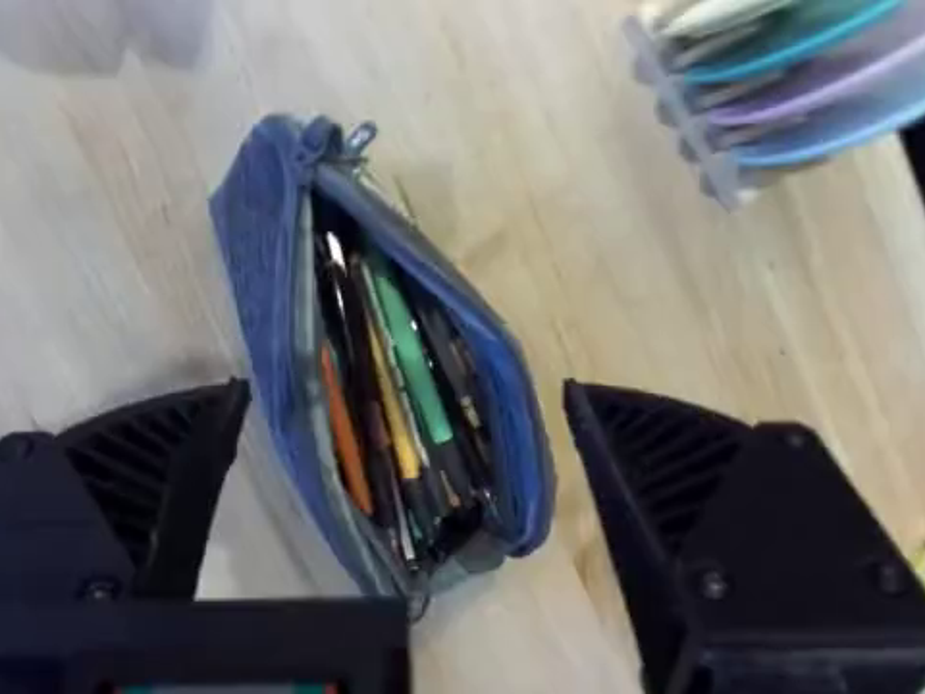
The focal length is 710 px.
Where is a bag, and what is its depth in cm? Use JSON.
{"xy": [299, 182], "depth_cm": 27.0}
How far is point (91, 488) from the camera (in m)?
0.132
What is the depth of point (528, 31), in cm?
38.8
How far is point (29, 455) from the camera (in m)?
0.138
